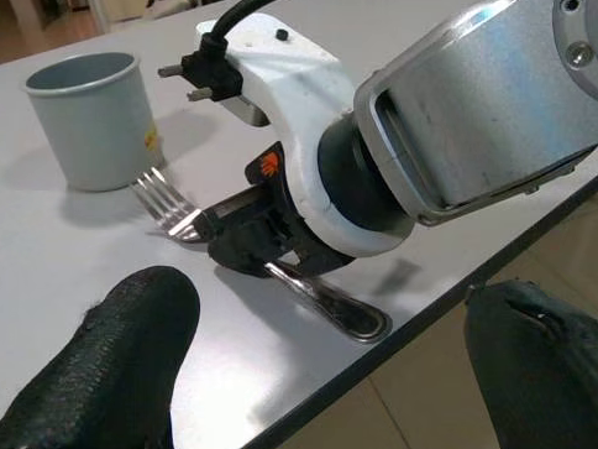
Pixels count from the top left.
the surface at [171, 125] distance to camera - 454 millimeters
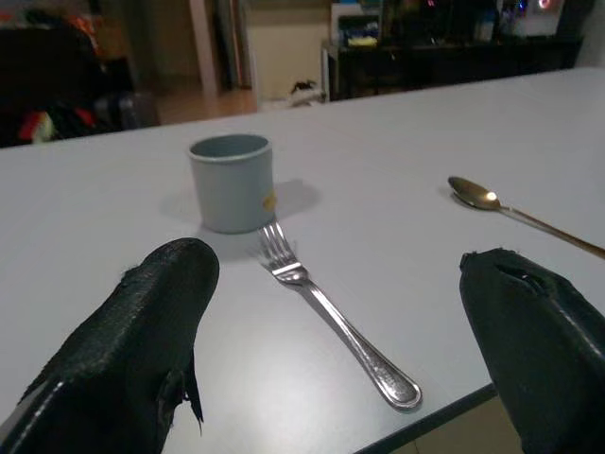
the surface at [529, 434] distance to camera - 73 millimeters
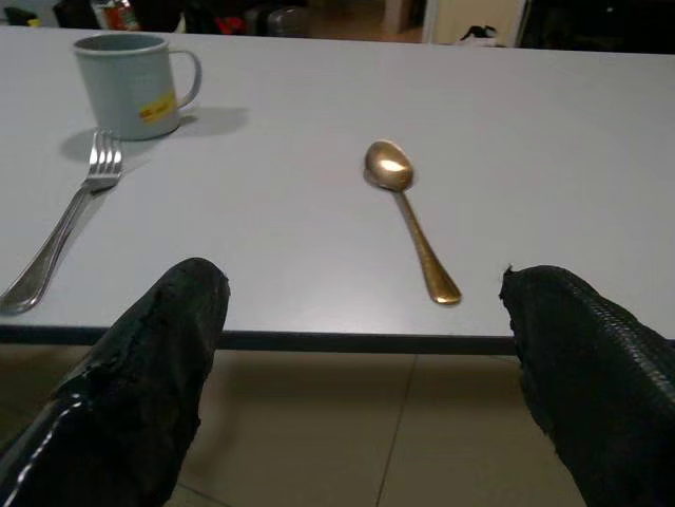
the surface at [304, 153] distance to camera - 384 millimeters
